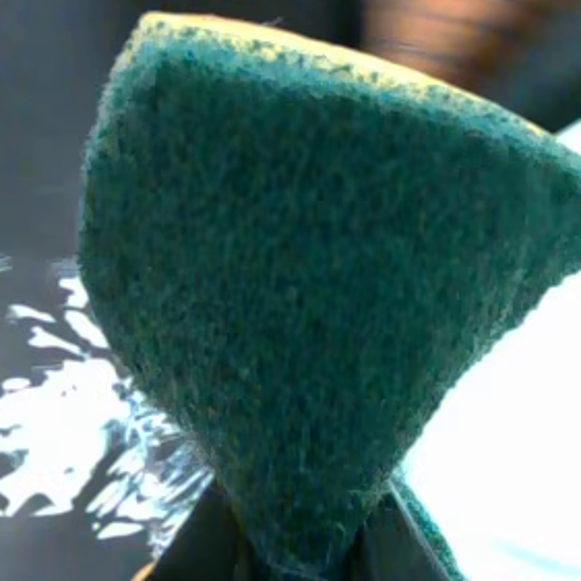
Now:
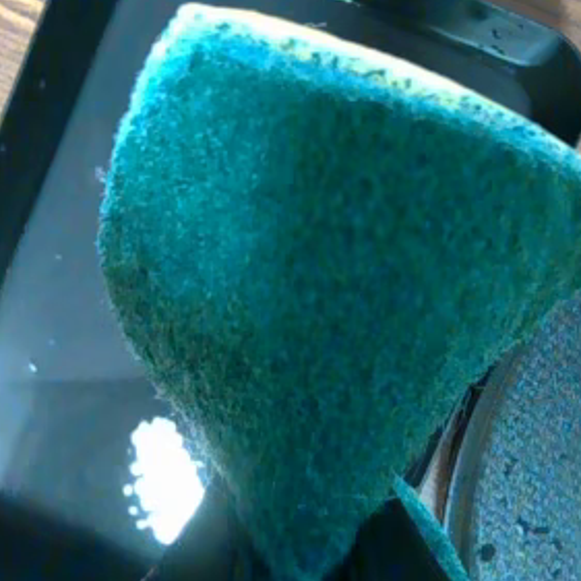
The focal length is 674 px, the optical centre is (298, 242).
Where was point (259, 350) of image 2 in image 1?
moved
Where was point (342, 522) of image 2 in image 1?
on the gripper
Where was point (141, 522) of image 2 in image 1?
out of view
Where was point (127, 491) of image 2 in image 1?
out of view
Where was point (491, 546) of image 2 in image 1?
hidden
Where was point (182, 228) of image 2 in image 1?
moved
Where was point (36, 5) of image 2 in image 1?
out of view
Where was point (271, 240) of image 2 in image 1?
moved
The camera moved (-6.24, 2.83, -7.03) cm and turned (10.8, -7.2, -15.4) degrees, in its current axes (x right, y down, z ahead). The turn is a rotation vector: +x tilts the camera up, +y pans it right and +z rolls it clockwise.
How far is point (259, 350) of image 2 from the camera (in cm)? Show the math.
Match in image 1: it moved, so can't triangulate
Depth ≈ 6.6 cm
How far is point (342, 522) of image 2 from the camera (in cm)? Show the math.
Match in image 1: it moves with the camera, so can't triangulate
Depth ≈ 6.8 cm
